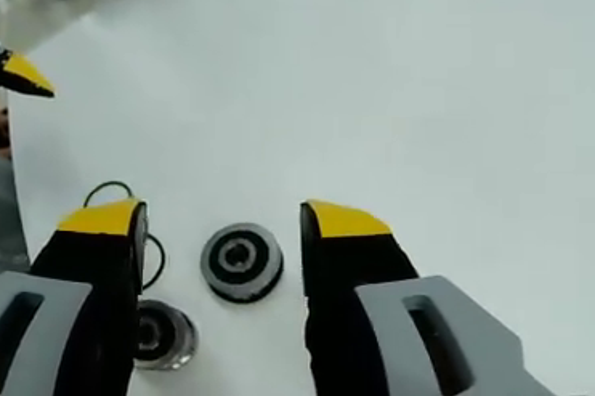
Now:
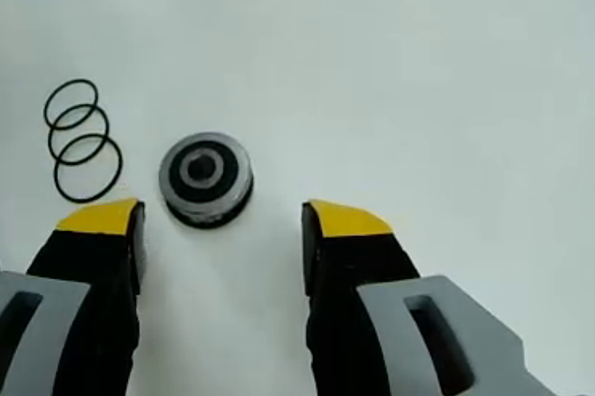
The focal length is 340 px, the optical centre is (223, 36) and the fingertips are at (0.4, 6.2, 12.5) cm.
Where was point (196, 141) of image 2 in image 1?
[230, 232]
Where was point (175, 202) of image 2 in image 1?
[217, 285]
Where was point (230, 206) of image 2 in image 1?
[264, 283]
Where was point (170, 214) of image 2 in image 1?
[213, 294]
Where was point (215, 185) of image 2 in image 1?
[250, 268]
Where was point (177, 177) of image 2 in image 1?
[216, 264]
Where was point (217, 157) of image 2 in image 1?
[249, 245]
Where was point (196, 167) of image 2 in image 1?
[232, 255]
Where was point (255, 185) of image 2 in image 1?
[285, 263]
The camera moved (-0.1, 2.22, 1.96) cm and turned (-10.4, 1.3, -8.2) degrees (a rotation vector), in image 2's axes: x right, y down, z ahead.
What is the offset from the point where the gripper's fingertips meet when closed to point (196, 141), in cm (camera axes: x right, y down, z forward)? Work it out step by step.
In image 1: (230, 232)
Lens distortion: too large to triangulate
Depth by eye ≈ 15.0 cm
Right of the camera ≈ -1.3 cm
Down from the camera ≈ 4.8 cm
Offset = (right, down, depth) - fingertips = (-1.3, 4.8, 15.0) - (0.4, 6.2, 12.5) = (-1.7, -1.4, 2.5) cm
Between the fingers? no
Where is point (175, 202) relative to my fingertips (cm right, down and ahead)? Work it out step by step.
In image 1: (217, 285)
Lens distortion: too large to triangulate
Depth by eye ≈ 13.1 cm
Right of the camera ≈ -2.0 cm
Down from the camera ≈ 7.1 cm
Offset = (right, down, depth) - fingertips = (-2.0, 7.1, 13.1) - (0.4, 6.2, 12.5) = (-2.4, 0.9, 0.6) cm
Between the fingers? maybe
